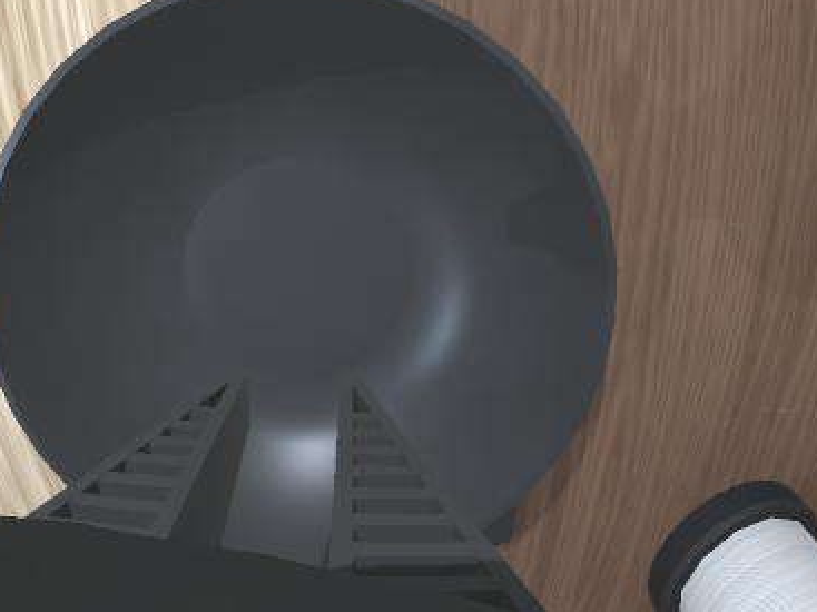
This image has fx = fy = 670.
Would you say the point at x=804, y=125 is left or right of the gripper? right
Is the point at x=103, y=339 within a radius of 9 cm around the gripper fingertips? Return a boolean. false
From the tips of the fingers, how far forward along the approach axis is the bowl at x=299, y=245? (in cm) 10.6 cm
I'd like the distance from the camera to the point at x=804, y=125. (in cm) 22.3 cm
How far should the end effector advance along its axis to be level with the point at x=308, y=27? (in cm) 7.7 cm
